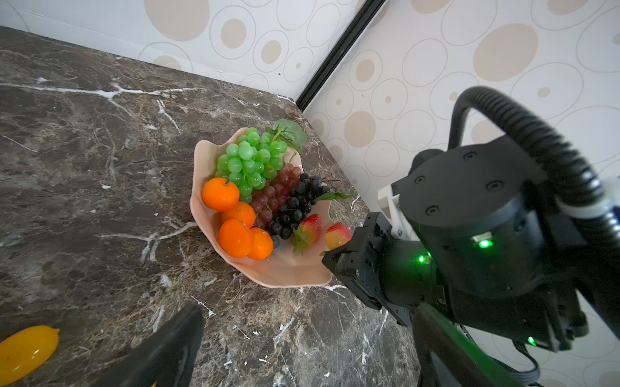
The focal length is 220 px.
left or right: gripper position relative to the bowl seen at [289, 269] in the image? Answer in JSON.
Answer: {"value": "right"}
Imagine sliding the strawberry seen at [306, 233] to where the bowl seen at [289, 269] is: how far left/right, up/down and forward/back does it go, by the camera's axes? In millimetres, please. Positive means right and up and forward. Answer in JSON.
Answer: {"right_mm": -24, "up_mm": -43, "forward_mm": -29}
